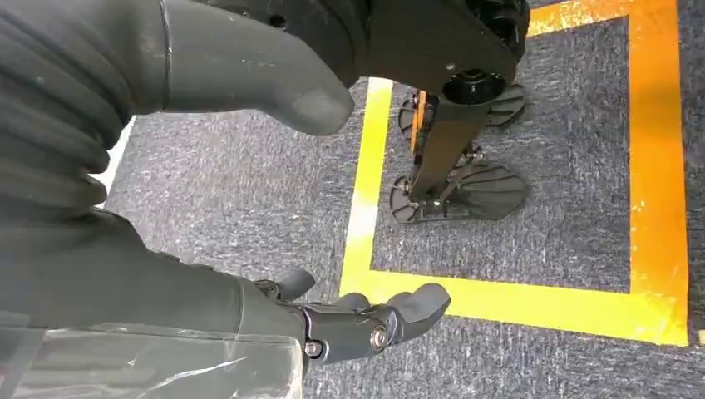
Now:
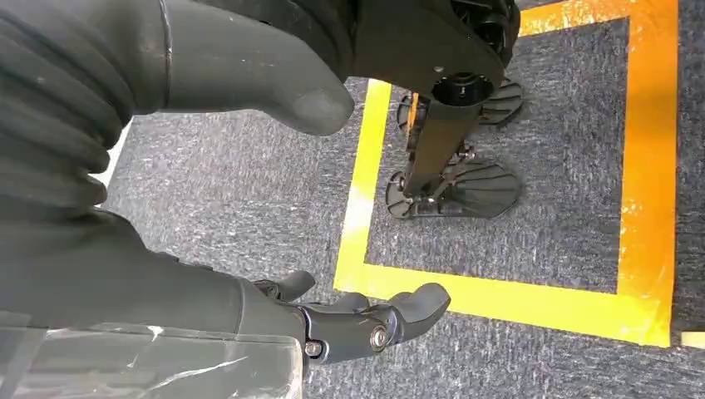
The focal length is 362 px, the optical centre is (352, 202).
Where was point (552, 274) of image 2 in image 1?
[563, 275]
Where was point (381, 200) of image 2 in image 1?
[385, 206]
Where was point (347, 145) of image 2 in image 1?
[348, 151]
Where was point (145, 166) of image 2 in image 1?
[144, 178]
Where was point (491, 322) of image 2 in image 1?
[503, 325]
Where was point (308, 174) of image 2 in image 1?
[309, 182]
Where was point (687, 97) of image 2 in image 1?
[691, 93]
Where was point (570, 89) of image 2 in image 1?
[572, 88]
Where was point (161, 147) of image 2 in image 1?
[160, 159]
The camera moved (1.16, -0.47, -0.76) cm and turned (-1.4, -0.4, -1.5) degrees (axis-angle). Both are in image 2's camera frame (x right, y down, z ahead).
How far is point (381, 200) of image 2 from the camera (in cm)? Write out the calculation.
Match in image 1: (385, 206)
Lens distortion: small
Corrected for the turn = (385, 206) rotated by (1.4, 0.4, 1.5) degrees = (388, 198)
Disparity in x = 388 - 381 = 7 px, too small to triangulate
Estimated depth ≈ 67.3 cm
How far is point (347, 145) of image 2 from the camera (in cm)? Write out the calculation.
Match in image 1: (348, 151)
Lens distortion: small
Corrected for the turn = (348, 151) rotated by (1.4, 0.4, 1.5) degrees = (352, 142)
Disparity in x = 352 - 347 = 5 px, too small to triangulate
Estimated depth ≈ 74.3 cm
